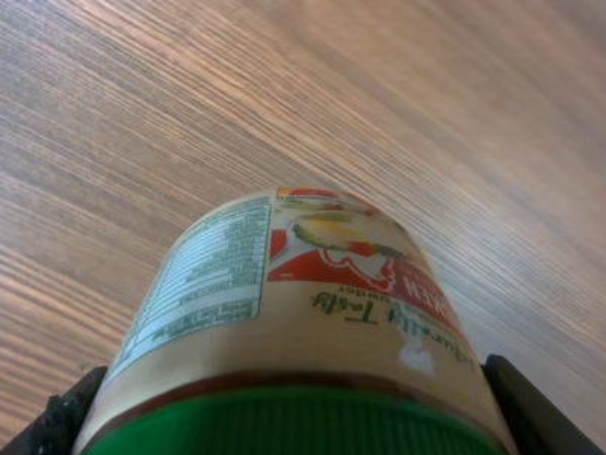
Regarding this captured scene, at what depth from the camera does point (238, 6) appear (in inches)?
9.57

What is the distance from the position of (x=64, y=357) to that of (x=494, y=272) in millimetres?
273

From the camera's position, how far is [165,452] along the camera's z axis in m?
0.060

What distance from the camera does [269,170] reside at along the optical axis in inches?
10.74

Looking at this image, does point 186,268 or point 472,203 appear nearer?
point 186,268

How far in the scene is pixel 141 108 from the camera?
0.248 metres

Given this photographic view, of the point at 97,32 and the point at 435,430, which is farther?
the point at 97,32

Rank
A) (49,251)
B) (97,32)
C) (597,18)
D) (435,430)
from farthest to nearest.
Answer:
(597,18), (49,251), (97,32), (435,430)

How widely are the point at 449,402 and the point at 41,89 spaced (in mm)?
241

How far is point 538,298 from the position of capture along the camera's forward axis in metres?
0.342

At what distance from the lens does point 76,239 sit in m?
0.261

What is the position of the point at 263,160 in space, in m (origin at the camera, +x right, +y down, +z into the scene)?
(-0.022, -0.037, 0.270)

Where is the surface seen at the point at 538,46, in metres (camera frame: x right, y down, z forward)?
(0.138, -0.106, 0.284)

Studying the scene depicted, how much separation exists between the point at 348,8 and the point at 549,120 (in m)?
0.145

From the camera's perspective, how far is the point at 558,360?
36.5cm

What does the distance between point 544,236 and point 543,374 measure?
0.112 meters

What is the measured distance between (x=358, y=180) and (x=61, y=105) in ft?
0.533

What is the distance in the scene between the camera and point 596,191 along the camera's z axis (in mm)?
324

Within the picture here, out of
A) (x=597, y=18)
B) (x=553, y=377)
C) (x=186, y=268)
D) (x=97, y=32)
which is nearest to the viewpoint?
(x=186, y=268)

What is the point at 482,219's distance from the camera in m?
0.313

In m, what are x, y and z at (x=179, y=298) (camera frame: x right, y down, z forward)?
(-0.021, 0.012, 0.083)

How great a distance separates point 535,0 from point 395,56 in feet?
0.292

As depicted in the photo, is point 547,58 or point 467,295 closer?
point 547,58
